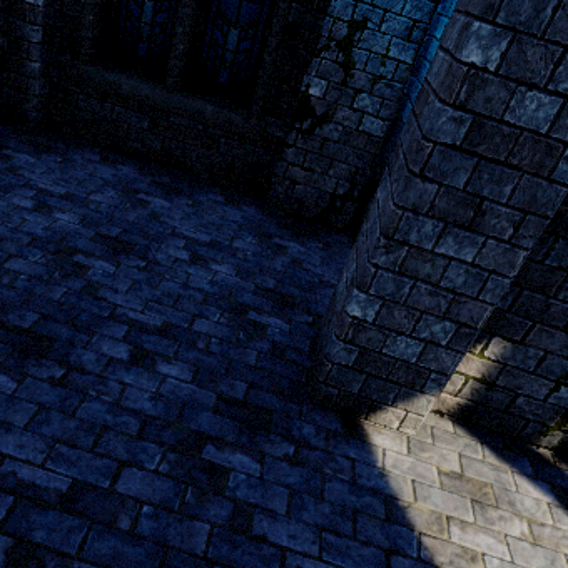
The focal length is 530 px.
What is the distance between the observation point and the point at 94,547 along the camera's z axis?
239cm

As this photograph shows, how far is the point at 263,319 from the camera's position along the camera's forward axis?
436 cm

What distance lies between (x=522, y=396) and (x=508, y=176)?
1.75 m

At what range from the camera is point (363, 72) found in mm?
5463

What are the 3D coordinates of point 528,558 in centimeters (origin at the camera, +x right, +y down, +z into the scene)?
(140, 159, 315)

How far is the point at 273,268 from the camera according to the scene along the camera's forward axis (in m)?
5.13

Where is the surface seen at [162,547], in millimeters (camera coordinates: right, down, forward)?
(-586, 1261, 2500)

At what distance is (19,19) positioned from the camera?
18.2ft

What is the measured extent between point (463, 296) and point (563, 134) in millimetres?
979

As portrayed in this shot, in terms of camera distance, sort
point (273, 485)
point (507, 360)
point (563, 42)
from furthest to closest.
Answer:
point (507, 360)
point (273, 485)
point (563, 42)

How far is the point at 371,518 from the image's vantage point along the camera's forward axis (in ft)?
9.95

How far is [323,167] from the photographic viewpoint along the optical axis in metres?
5.97

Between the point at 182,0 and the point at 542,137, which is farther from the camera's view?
the point at 182,0

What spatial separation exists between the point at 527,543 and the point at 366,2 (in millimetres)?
4665

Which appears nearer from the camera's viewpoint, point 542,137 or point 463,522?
point 542,137

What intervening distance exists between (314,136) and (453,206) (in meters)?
3.17

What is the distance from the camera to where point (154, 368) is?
138 inches

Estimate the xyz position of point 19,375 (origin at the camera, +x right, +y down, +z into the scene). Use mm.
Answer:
(-1591, 546, 3090)

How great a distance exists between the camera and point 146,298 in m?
4.11

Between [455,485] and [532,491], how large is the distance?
59 cm

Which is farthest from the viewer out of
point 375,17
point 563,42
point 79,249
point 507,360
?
point 375,17

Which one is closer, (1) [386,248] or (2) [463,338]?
(1) [386,248]

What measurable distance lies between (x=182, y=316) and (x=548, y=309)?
2513 millimetres
